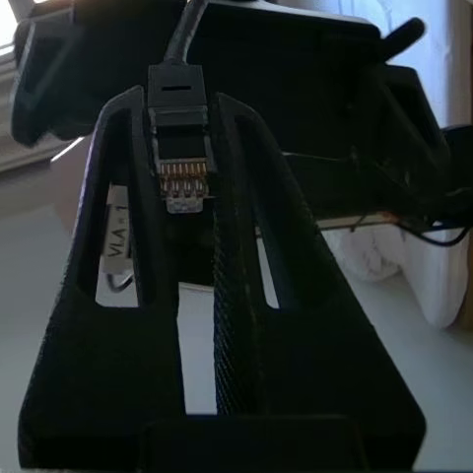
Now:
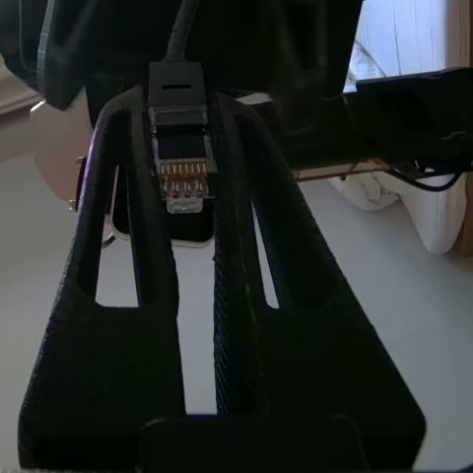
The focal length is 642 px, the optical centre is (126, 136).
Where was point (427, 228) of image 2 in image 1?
[428, 301]
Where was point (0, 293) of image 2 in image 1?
out of view
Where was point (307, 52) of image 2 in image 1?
moved
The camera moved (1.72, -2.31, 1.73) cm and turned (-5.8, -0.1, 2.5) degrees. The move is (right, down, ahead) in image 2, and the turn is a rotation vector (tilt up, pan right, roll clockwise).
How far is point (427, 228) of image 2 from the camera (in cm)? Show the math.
In image 1: (428, 301)
Lens distortion: small
Corrected for the turn = (428, 301) rotated by (5.8, 0.1, -2.5) degrees = (429, 220)
Parallax in y = 220 - 228 = -8 px, too small to triangulate
Depth by eye ≈ 231.4 cm
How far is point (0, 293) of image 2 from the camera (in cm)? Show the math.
In image 1: out of view, so can't triangulate
Depth by eye ≈ 279.1 cm
